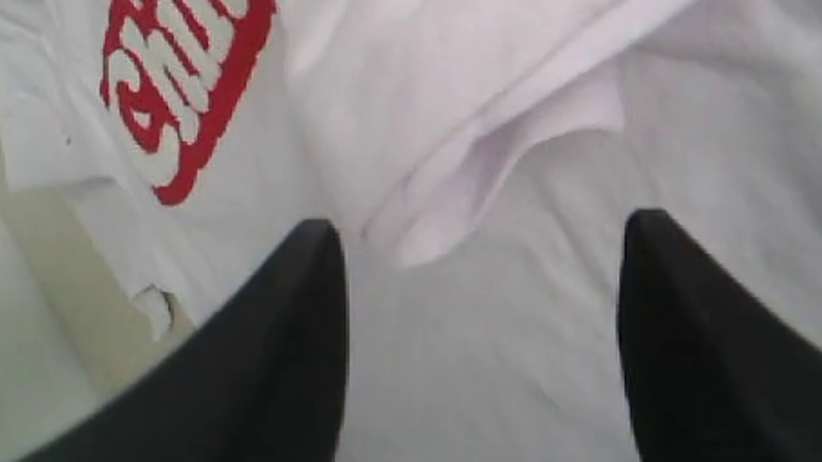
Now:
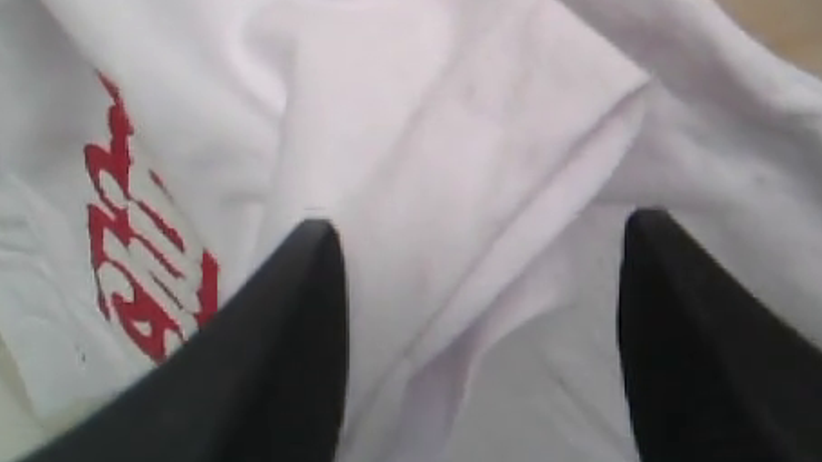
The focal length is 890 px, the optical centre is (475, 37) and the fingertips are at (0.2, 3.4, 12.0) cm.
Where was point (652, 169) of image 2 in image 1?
[730, 27]
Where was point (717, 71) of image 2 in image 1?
out of view
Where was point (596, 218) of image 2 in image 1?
[654, 69]
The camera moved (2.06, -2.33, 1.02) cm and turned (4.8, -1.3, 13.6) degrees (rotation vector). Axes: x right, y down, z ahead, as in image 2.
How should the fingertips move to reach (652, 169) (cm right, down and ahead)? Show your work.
In image 1: (730, 27)
Lens distortion: small
With the camera's turn undone = (730, 27) rotated by (-4.8, 1.3, -13.6) degrees = (751, 39)
Shift in y = 39 - 169 = -130 px
Pixels from centre = 39 - 37 = 2 px
Depth = (focal length × move down - pixels from centre × move ahead) / shift = (890 × (-2.33) - 2 × 1.02) / (-130) = (-2073.7 - 2.04) / (-130) = -2075.74 / (-130) = 16.0 cm
Right of the camera = (x - centre x) × depth / focal length = (652 - 475) × 16.0 / 890 = 3.2 cm
Down from the camera = (y - centre y) × depth / focal length = (169 - 37) × 16.0 / 890 = 2.4 cm
Offset = (right, down, depth) - fingertips = (3.2, 2.4, 16.0) - (0.2, 3.4, 12.0) = (3.0, -1.0, 4.0) cm
Between the fingers? no
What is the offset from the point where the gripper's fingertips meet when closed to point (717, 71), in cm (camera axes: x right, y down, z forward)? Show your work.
In image 1: out of view, so can't triangulate
Estimated depth ≈ 14.1 cm
Right of the camera = (x - centre x) × depth / focal length = (717 - 475) × 14.1 / 890 = 3.8 cm
Down from the camera = (y - centre y) × depth / focal length = (71 - 37) × 14.1 / 890 = 0.5 cm
Offset = (right, down, depth) - fingertips = (3.8, 0.5, 14.1) - (0.2, 3.4, 12.0) = (3.6, -2.9, 2.1) cm
Between the fingers? no
